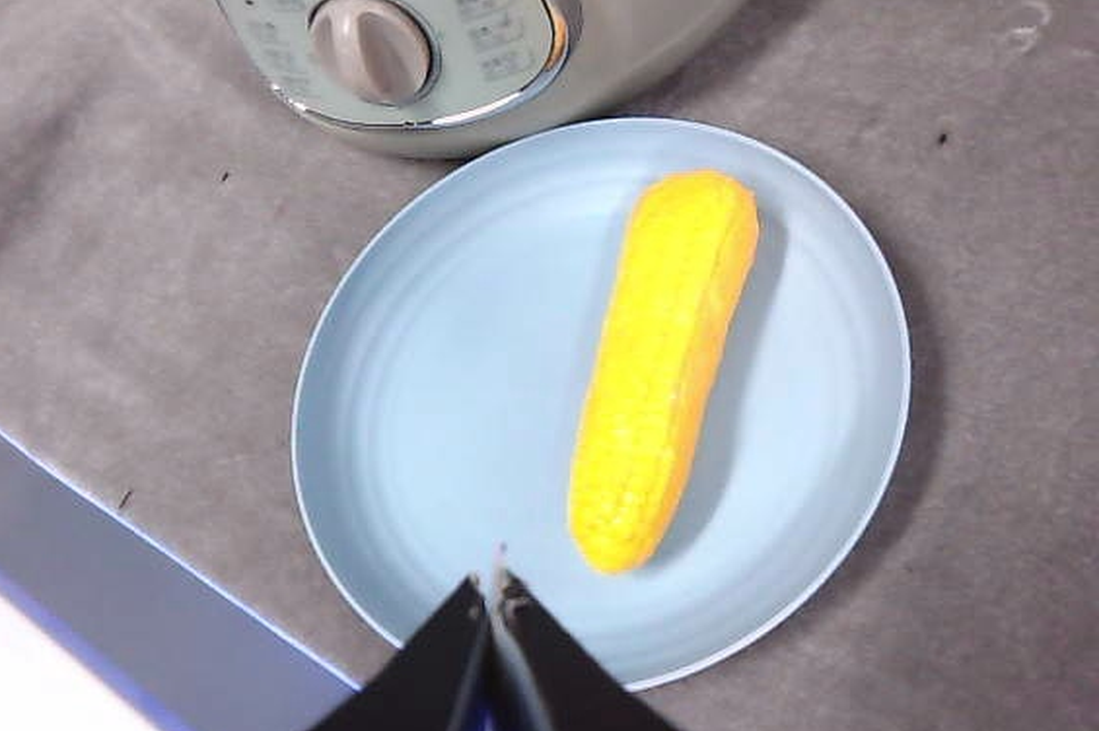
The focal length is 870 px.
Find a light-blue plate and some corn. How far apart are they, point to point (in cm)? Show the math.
Light-blue plate: at (417, 393), depth ~ 32.3 cm
Corn: at (664, 364), depth ~ 25.5 cm
Offset across the image ~ 7.8 cm
Depth offset = 32.3 - 25.5 = 6.8 cm
Distance = sqrt(offset across the image**2 + depth offset**2) = sqrt(7.8**2 + 6.8**2) = 10.3 cm
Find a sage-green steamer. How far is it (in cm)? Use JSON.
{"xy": [633, 12], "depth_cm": 28.7}
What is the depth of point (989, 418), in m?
0.257
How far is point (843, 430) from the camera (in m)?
0.262
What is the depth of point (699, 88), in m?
0.338
